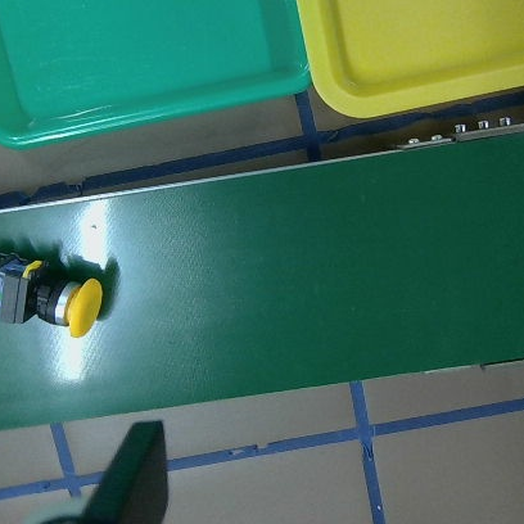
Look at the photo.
Question: As viewed from the wrist camera, by how much is the yellow tray at (429, 4) above or below the gripper's line? In inches, please. Spell it out.
Answer: up seven inches

Question: In this picture, how far from the camera is the yellow tray at (429, 4)? In inches, please. Spell it out.
Answer: seventeen inches

Question: Which horizontal and vertical shift centers the end effector on the green tray at (100, 19)? In inches, please. Spell it out.
Answer: left six inches, up seven inches

Question: How far sideways must you move the gripper to be aligned with the yellow tray at (429, 4)? In inches, please. Spell it out.
Answer: right three inches

